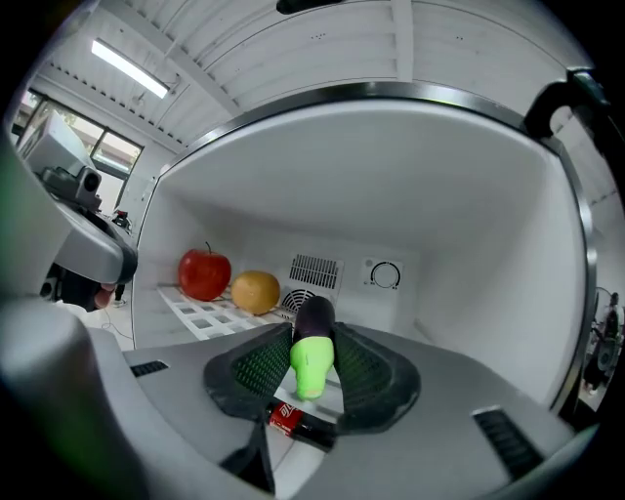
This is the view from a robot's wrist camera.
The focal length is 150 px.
Is the spot at (x=253, y=350) more in the foreground than the dial?
Yes
Where in the image can you see the red apple?
(x=203, y=275)
Locate a yellow-orange fruit with one point.
(x=255, y=290)
